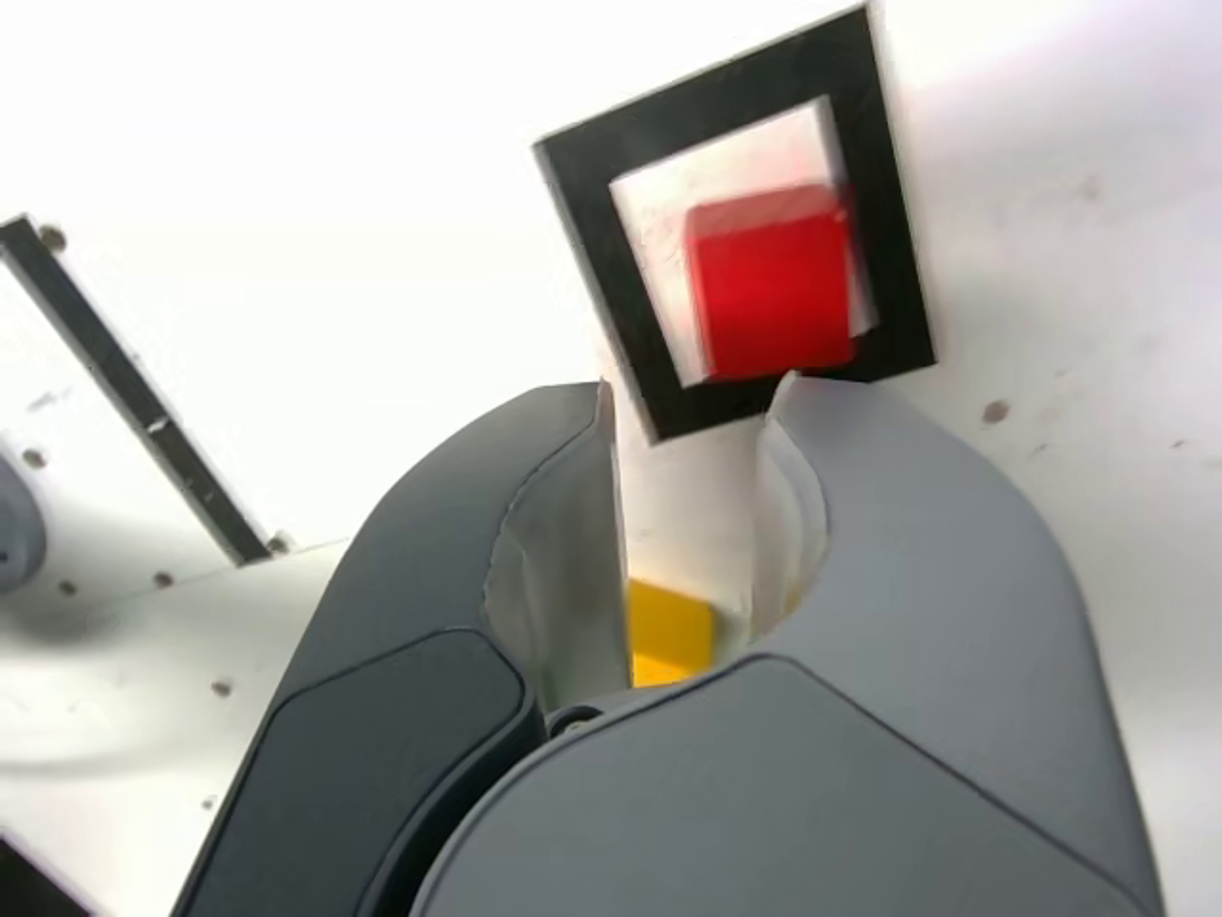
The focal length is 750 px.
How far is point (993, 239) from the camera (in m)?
0.217
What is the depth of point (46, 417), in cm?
29.0
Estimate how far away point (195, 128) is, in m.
0.228
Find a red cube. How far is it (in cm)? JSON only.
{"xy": [766, 253], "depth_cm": 18.8}
